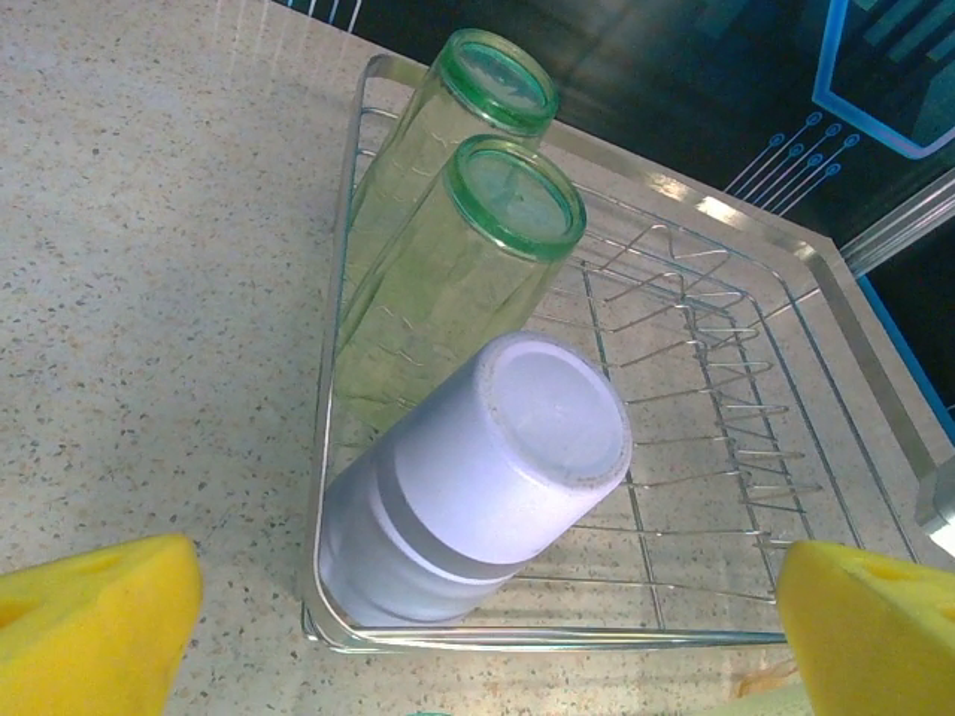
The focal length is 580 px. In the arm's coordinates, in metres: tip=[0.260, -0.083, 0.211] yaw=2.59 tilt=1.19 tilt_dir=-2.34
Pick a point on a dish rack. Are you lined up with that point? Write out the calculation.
Dish rack: at (672, 566)
Where the gripper would land, going straight down: (248, 706)
Error right in the picture ≈ 0.246 m
Error up in the picture ≈ 0.096 m
Picture right, in the arm's axes = (cos(yaw), sin(yaw)) = (cos(2.59), sin(2.59)) = (-0.852, 0.524)
Picture up, in the arm's axes = (-sin(yaw), cos(yaw)) = (-0.524, -0.852)
Move = error right * picture right + error up * picture up = 0.246 * (-0.852, 0.524) + 0.096 * (-0.524, -0.852) = (-0.260, 0.047) m
Goal = tip + move = (0.260, -0.083) + (-0.260, 0.047) = (0.000, -0.036) m
Distance to move = sqrt((-0.260)^2 + 0.047^2) = 0.264 m
Lined up (within 0.02 m)? 0.264 >= 0.02, so no
